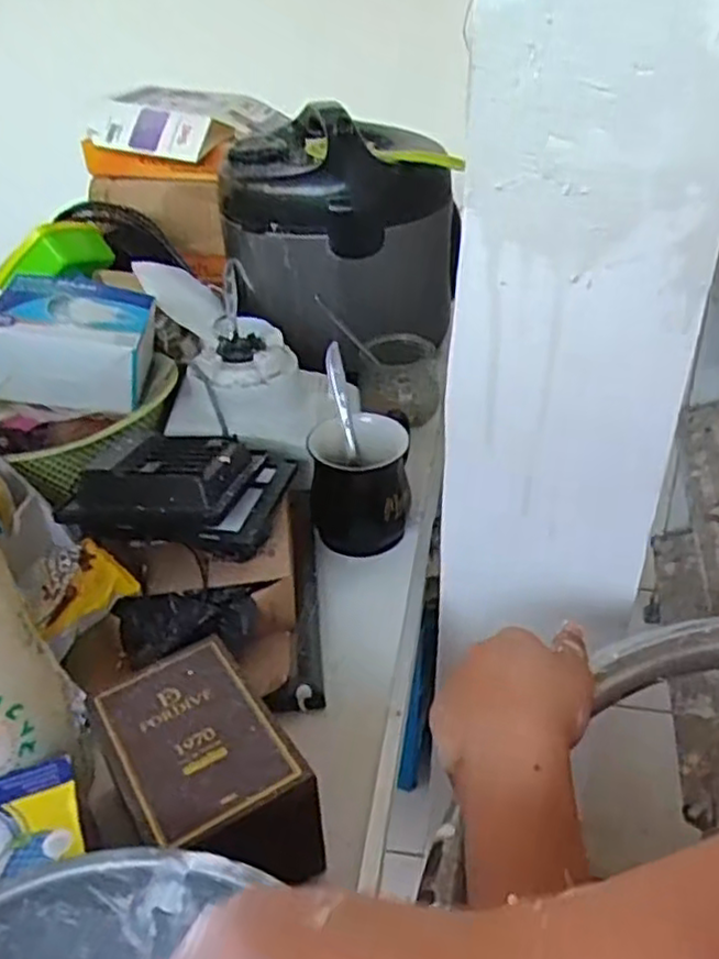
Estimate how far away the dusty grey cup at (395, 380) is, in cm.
80.7
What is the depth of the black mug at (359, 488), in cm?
65.2
